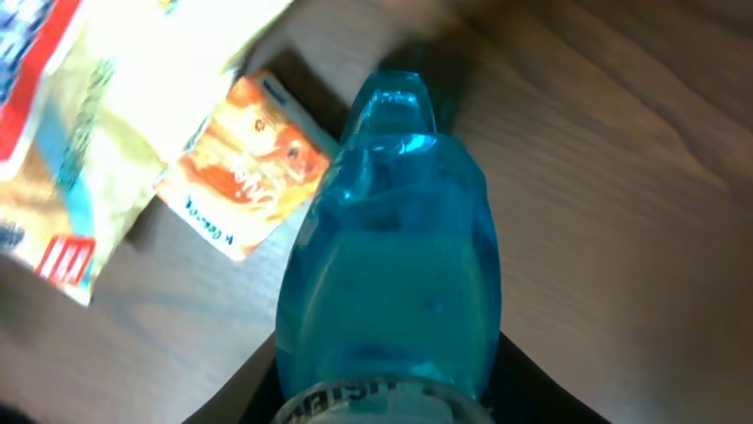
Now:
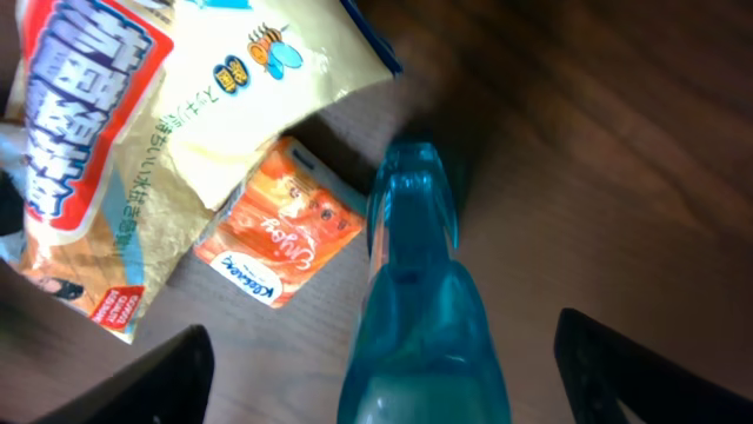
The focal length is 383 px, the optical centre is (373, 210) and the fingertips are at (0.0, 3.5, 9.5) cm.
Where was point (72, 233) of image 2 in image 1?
[1, 168]
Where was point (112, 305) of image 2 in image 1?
[60, 256]
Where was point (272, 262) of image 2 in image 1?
[233, 203]
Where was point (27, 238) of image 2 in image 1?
out of view
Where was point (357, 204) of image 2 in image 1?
[327, 146]
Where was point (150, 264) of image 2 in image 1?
[101, 213]
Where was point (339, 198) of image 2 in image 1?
[308, 136]
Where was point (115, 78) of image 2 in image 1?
out of view
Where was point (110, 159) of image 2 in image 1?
[41, 88]
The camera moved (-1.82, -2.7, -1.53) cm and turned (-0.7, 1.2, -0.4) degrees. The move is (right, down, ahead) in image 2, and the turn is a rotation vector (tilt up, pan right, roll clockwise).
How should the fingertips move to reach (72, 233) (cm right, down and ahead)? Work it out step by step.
In image 1: (1, 168)
Lens distortion: small
Corrected for the turn = (1, 168) rotated by (0.7, -1.2, 0.4) degrees = (-15, 160)
Shift in x = -15 - 72 = -87 px
Pixels from centre = -15 - 373 = -388 px
Depth = (focal length * move right - pixels from centre * move ahead) / shift = (383 * (-1.82) - (-388) * (-1.53)) / (-87) = (-697.06 - 593.64) / (-87) = -1290.7 / (-87) = 14.8 cm
Right of the camera ~ -11.8 cm
Down from the camera ~ 0.9 cm
Offset = (right, down, depth) - fingertips = (-11.8, 0.9, 14.8) - (0.0, 3.5, 9.5) = (-11.8, -2.6, 5.3) cm
Between the fingers? no
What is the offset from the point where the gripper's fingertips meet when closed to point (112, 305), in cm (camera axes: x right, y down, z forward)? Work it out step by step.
In image 1: (60, 256)
Lens distortion: small
Corrected for the turn = (60, 256) rotated by (0.7, -1.2, 0.4) degrees = (47, 250)
Shift in x = 47 - 112 = -65 px
Pixels from centre = 47 - 373 = -326 px
Depth = (focal length * move right - pixels from centre * move ahead) / shift = (383 * (-1.82) - (-326) * (-1.53)) / (-65) = (-697.06 - 498.78) / (-65) = -1195.84 / (-65) = 18.4 cm
Right of the camera ~ -12.7 cm
Down from the camera ~ 4.7 cm
Offset = (right, down, depth) - fingertips = (-12.7, 4.7, 18.4) - (0.0, 3.5, 9.5) = (-12.7, 1.2, 8.9) cm
Between the fingers? no
